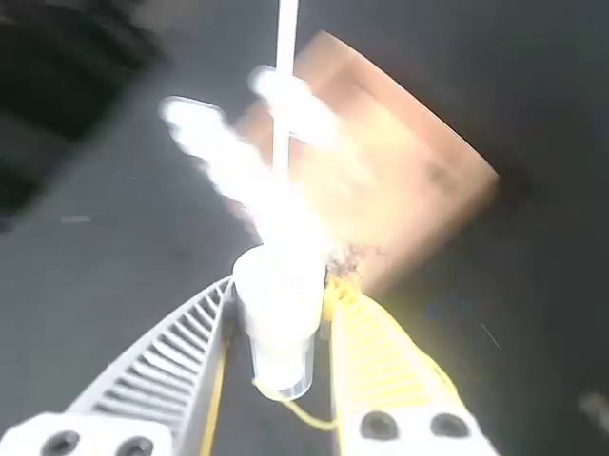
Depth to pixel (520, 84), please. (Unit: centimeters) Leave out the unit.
35.6
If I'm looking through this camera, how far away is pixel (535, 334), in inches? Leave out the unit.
12.0
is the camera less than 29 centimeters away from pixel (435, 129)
No.
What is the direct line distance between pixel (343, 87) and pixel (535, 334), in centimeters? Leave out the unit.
26.7
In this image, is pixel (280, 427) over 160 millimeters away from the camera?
Yes.
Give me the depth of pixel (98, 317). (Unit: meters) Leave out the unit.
0.459
